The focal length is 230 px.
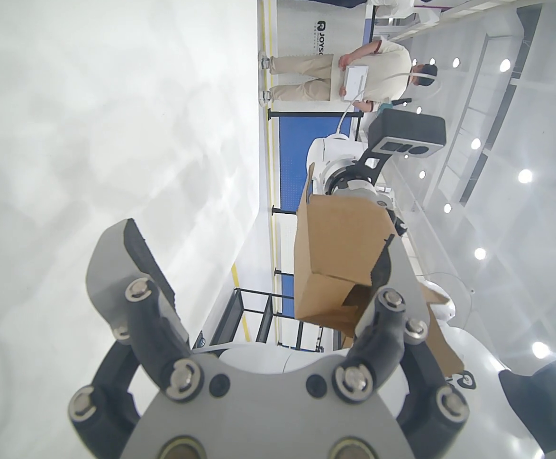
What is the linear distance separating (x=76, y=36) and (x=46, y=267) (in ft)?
0.561

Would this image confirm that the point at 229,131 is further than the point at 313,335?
No

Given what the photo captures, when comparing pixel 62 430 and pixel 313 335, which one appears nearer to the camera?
pixel 62 430

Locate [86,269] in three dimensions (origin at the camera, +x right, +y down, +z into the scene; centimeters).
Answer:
(-16.6, 3.4, 18.5)

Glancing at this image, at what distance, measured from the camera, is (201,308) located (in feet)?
1.438

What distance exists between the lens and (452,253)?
433.7 cm

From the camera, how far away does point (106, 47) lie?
171 mm

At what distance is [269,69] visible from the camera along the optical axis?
7.800 feet

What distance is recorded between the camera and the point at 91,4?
0.148 metres

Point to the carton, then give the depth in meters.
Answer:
[341, 247], 0.184 meters

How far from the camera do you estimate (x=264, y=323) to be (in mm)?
2084

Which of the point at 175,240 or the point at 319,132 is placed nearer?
the point at 175,240

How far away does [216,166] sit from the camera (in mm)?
416

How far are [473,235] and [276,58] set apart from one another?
4239 millimetres

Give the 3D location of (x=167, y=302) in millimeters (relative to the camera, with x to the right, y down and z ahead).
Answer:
(-38, 25, 77)

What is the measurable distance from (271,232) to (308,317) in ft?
11.897

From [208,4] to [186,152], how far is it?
22.3 cm

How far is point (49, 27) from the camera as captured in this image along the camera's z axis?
0.124 metres
